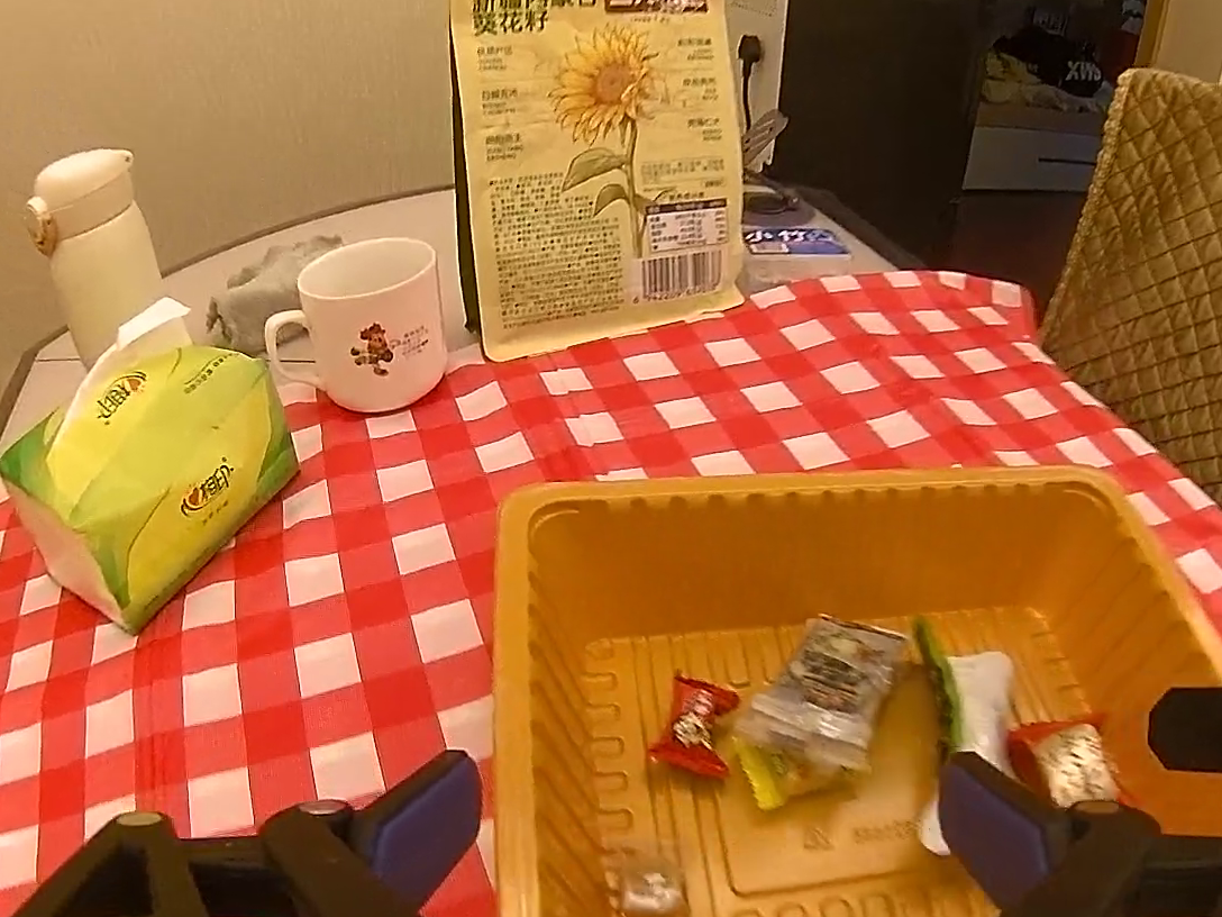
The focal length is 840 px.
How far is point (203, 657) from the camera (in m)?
0.33
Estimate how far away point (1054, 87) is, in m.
2.92
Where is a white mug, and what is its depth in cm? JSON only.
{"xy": [367, 312], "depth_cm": 41.3}
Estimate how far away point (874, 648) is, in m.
0.33
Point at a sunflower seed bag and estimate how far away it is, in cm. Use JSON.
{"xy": [598, 125], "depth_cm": 47.8}
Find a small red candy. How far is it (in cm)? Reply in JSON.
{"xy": [698, 702], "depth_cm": 31.1}
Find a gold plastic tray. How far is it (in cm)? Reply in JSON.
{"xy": [622, 586], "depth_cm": 34.2}
